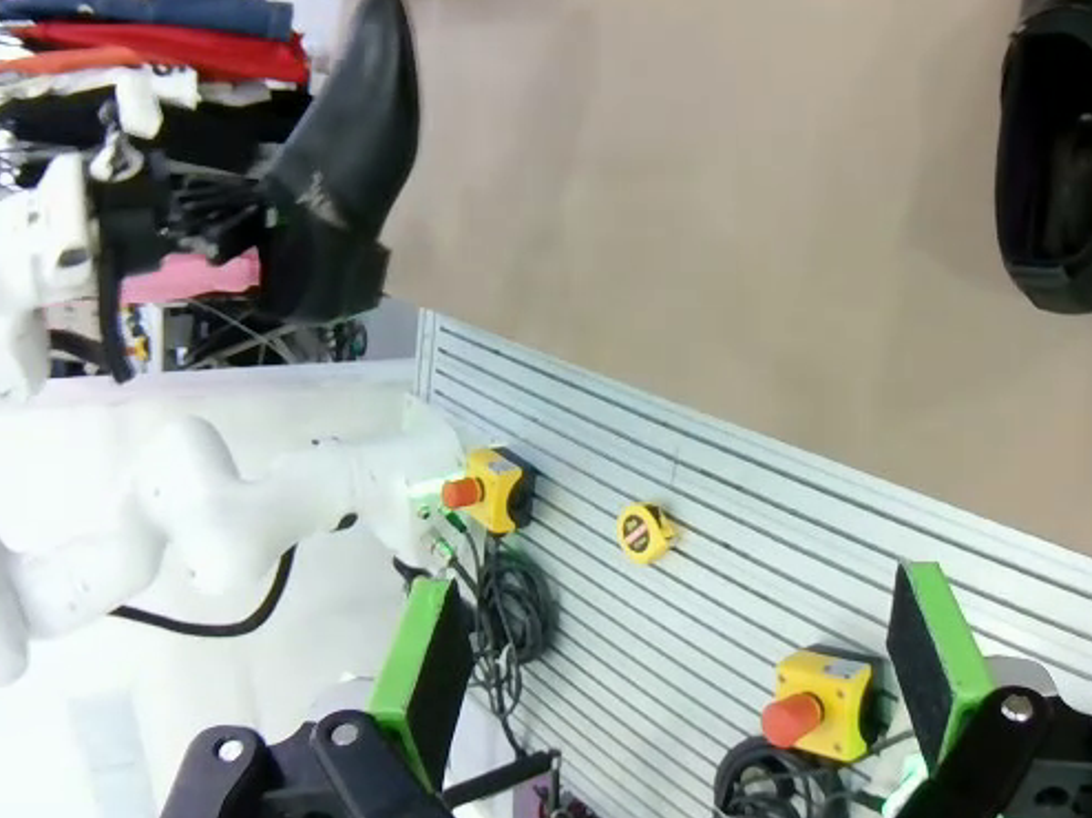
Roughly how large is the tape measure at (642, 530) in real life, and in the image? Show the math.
Real size ≈ 6.2 cm
Endpoints: (627, 507), (660, 556)
Apparent size = √((660 − 627)² + (556 − 507)²) = 59 px
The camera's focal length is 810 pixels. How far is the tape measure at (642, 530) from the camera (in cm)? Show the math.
Distance from the camera = focal length × real size / apparent size = 810 × 6.2 / 59 = 85.1 cm
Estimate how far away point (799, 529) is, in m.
0.691
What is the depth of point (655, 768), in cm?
84.5
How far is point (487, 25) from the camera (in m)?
0.736
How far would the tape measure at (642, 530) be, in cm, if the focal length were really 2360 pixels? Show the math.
Distance from the camera = focal length × real size / apparent size = 2360 × 6.2 / 59 = 248.0 cm
